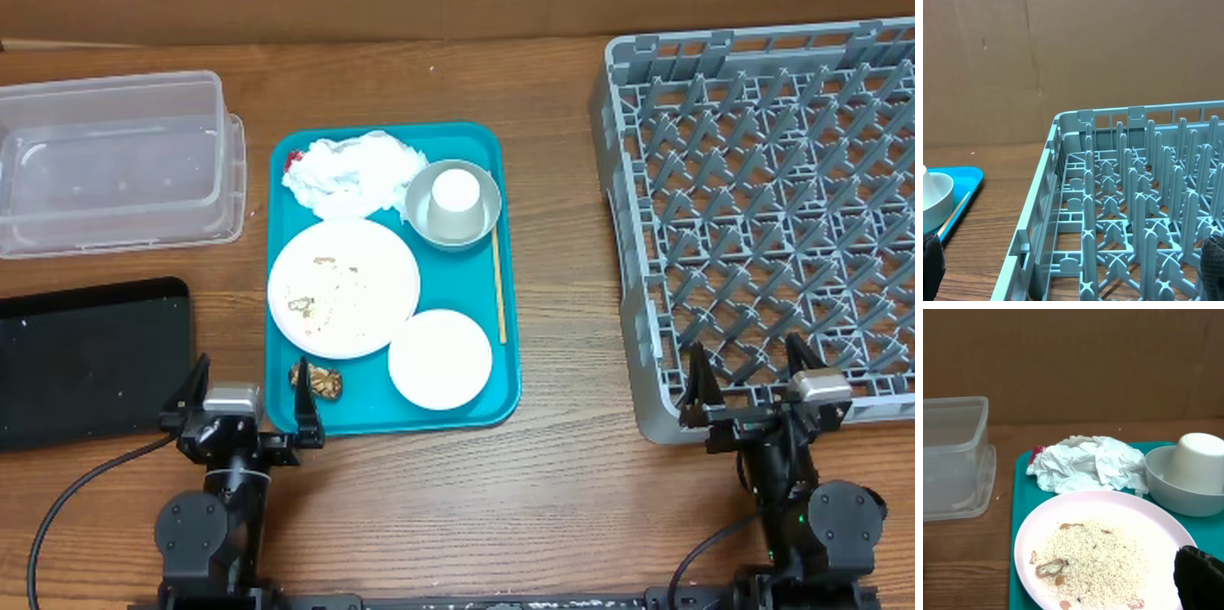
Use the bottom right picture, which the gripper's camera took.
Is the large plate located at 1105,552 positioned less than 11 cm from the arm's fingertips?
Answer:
no
